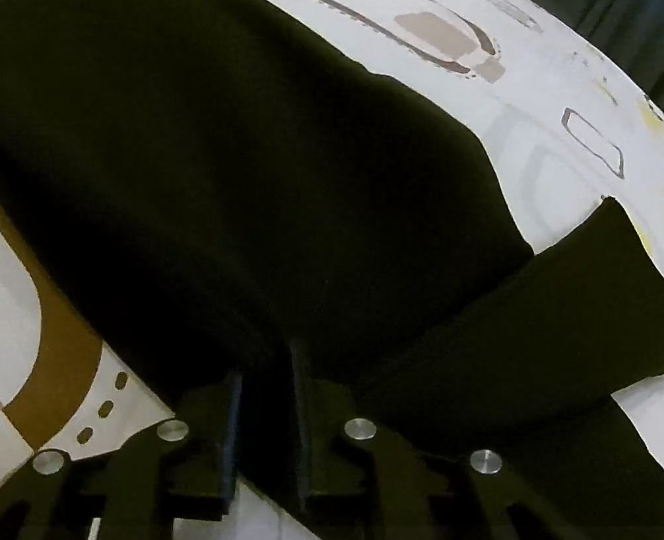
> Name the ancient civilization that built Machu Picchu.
The Inca civilization built Machu Picchu.
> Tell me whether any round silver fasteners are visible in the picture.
Yes, there are.
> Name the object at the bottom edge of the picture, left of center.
A black gripper jaw
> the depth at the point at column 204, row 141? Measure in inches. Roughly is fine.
7 inches
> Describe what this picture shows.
A dark piece of fabric lies on a white patterned surface, with the black jaws of a gripper at the bottom of the view.
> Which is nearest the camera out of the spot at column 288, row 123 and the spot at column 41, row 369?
the spot at column 41, row 369
